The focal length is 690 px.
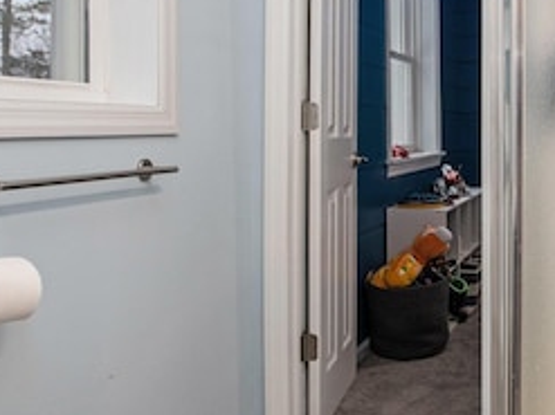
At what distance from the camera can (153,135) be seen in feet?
6.37

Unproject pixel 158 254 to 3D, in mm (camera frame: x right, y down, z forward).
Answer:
(-294, 118, 1996)

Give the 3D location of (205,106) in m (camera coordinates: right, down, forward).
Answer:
(-0.20, -0.30, 2.15)

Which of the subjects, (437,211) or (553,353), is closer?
(553,353)

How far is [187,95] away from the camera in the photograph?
6.78 ft

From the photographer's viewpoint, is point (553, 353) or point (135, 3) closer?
point (553, 353)

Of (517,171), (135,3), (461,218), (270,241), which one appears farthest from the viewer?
(461,218)

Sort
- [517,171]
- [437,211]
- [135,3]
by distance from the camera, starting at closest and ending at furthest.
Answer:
[517,171]
[135,3]
[437,211]

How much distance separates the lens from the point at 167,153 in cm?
201

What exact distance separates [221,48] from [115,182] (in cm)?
60

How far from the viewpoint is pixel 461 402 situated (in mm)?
2739

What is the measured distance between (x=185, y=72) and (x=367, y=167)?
1.61 m

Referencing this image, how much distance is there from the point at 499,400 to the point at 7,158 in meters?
1.09

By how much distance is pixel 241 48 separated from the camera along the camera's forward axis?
2.29 m

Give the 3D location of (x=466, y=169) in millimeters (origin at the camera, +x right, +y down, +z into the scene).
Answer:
(1492, -295, 5341)

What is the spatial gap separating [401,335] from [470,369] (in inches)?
14.5

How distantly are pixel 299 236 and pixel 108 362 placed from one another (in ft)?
2.48

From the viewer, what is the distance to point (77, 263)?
5.74 feet

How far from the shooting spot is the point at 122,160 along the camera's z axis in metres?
1.85

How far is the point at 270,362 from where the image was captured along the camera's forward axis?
95.2 inches

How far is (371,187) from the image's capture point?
359cm

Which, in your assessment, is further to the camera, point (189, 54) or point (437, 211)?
point (437, 211)

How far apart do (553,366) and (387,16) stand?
2930mm
